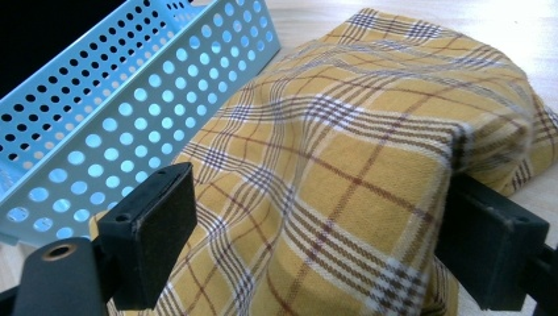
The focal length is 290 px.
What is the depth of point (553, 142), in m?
0.136
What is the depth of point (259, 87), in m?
0.153
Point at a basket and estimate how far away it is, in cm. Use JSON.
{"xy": [132, 99], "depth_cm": 20.3}
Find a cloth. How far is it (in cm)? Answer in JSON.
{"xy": [367, 132], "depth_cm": 7.1}
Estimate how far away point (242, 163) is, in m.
0.145
